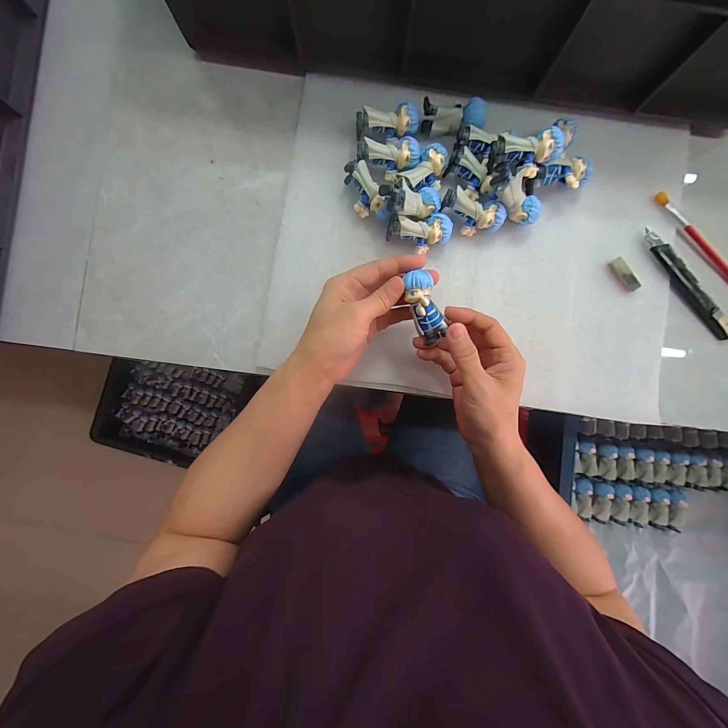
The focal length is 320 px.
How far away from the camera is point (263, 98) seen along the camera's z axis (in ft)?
1.098

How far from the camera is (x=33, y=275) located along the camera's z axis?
32.3cm

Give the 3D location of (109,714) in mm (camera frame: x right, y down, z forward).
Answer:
(-107, 148, 134)

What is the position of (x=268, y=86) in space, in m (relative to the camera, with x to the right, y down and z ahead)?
(-0.101, -0.292, 0.335)

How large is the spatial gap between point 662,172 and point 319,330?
404mm

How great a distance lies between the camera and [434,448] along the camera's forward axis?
520 mm

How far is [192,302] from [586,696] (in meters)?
0.404

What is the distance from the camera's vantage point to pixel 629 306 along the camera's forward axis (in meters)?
0.328

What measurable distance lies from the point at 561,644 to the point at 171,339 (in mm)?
387

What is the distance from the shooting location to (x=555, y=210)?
0.332 meters

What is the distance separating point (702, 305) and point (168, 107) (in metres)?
0.596

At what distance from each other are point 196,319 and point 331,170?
207 millimetres

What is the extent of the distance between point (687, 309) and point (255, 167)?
475 mm

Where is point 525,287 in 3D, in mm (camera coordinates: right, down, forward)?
(167, -79, 328)

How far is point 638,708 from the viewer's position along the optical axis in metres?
0.166

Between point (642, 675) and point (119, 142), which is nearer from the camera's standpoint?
point (642, 675)

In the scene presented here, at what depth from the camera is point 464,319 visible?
0.878 feet

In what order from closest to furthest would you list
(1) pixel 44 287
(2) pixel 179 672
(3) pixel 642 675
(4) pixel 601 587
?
1. (2) pixel 179 672
2. (3) pixel 642 675
3. (4) pixel 601 587
4. (1) pixel 44 287

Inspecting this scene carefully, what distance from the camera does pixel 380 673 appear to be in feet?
0.491

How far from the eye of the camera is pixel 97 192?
0.329 metres

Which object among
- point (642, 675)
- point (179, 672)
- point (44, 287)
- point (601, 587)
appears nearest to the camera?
point (179, 672)

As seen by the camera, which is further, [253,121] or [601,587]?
[253,121]
